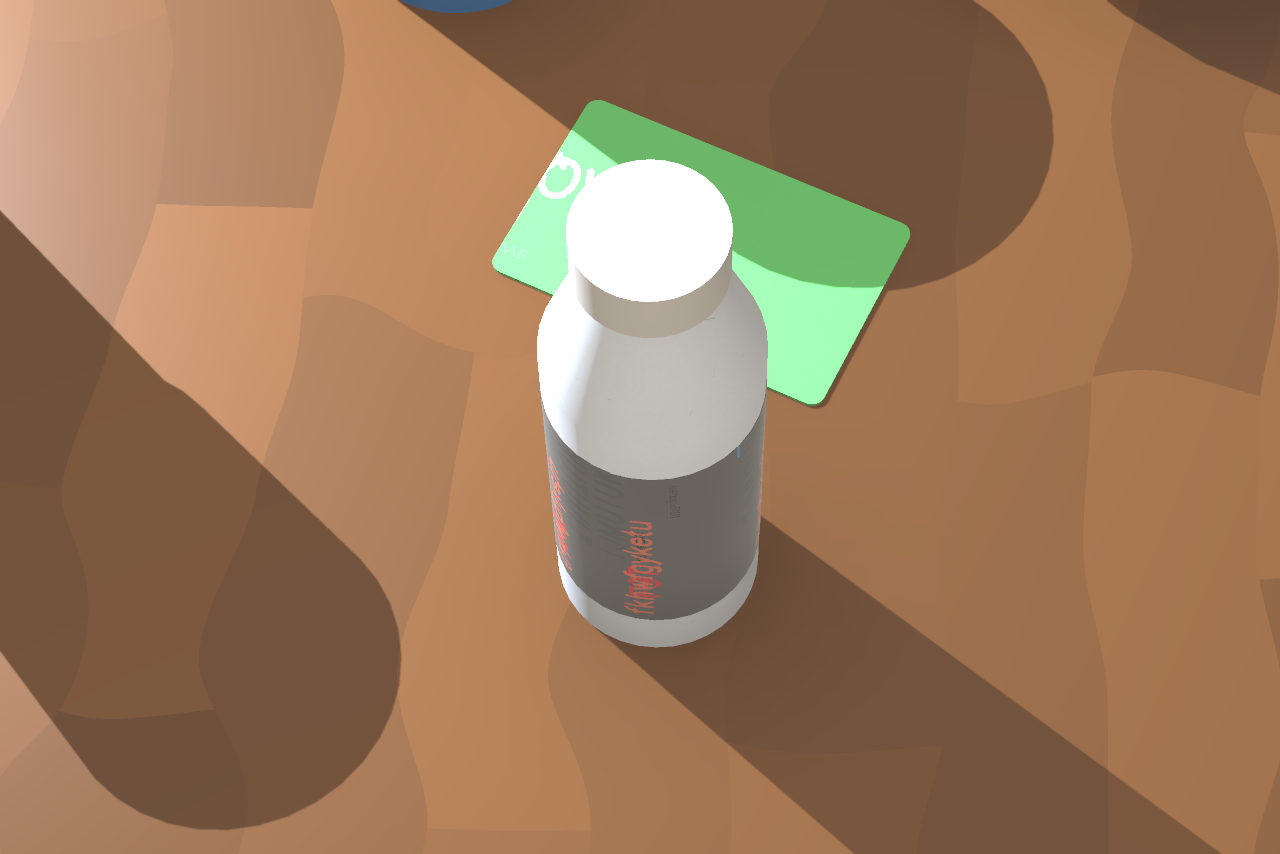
Judge whether the bottle at <654, 408> lies more than 1 m away from the camera. Return a boolean.
false

Between the surface at <600, 197> and the bottle at <654, 408>, how far is it? No need to be exact.
0.04 m

From the camera, how far is the surface at <600, 197>? No need to be exact.
0.50 m

What's the difference between how far the surface at <568, 201> is and how far the surface at <626, 529> is from the camera? No need to be exact.
0.10 m

What's the camera depth reading for the surface at <595, 526>? No need to be exact.
0.56 m

Between the surface at <147, 763> and the surface at <595, 526>, how far is it? No need to be exact.
0.12 m

What's the camera's distance to the surface at <228, 167>? No need to be exact.
0.67 m

what is distance between the surface at <558, 489> and the surface at <626, 529>
No need to be exact.
0.02 m

